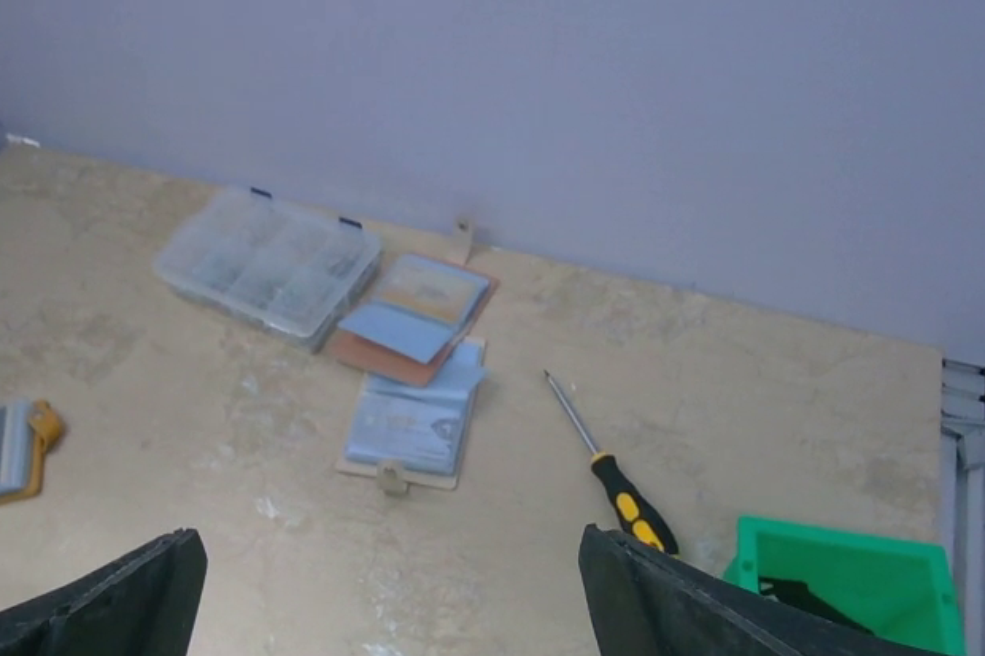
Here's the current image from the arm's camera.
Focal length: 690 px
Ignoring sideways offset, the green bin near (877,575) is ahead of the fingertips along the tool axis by 6.3 in.
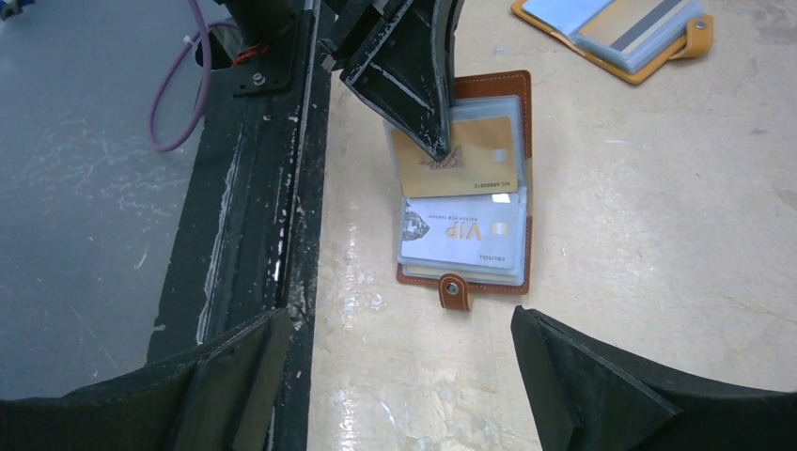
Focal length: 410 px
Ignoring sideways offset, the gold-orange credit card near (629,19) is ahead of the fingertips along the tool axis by 12.9 in.
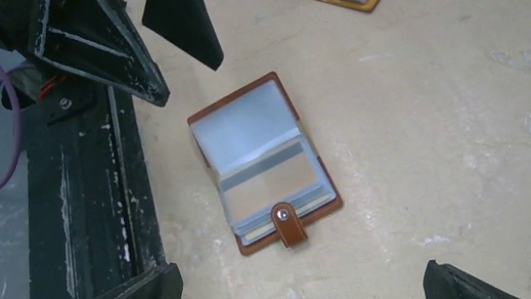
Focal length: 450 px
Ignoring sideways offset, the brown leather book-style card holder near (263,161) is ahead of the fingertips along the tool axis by 9.6 in.
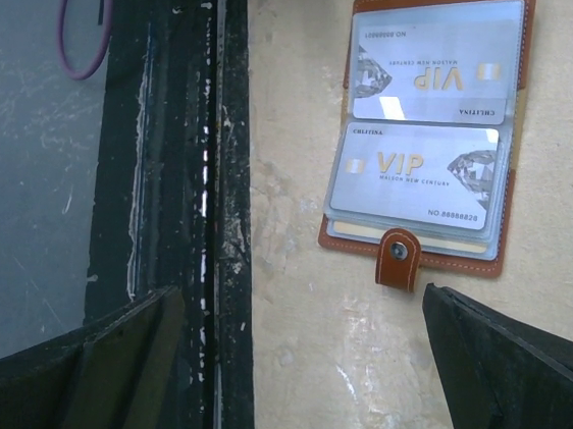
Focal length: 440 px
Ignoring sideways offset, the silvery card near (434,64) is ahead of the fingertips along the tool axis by 5.9 in.
